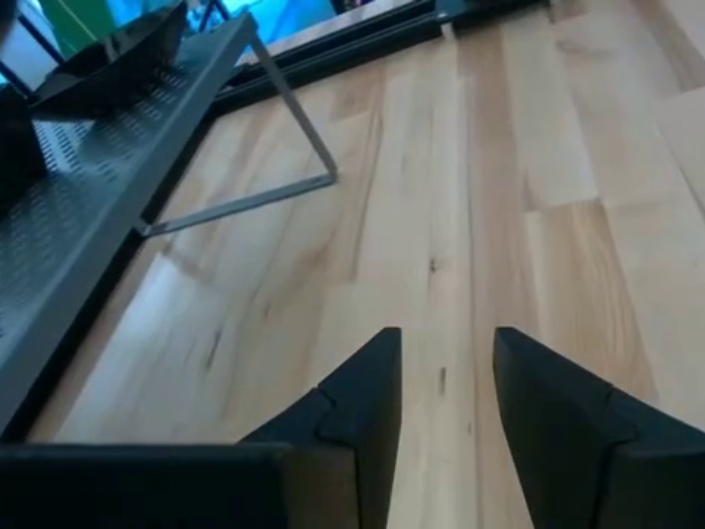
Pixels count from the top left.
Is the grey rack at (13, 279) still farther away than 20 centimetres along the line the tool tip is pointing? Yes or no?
No
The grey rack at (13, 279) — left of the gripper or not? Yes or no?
Yes
